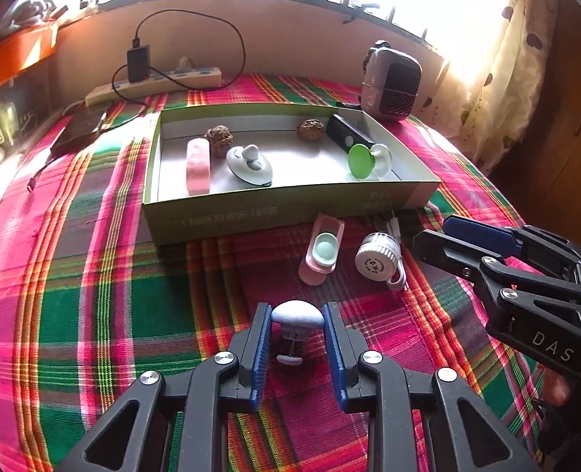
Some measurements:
The white ribbed cap near [377, 258] lies at roughly 14.2 centimetres from the camera.
The point at [187, 293] lies at roughly 12.9 centimetres from the camera.
The point at [500, 160] lies at roughly 61.4 centimetres from the camera.
The point at [157, 165] lies at roughly 18.0 centimetres from the camera.
The point at [132, 116] lies at roughly 26.7 centimetres from the camera.
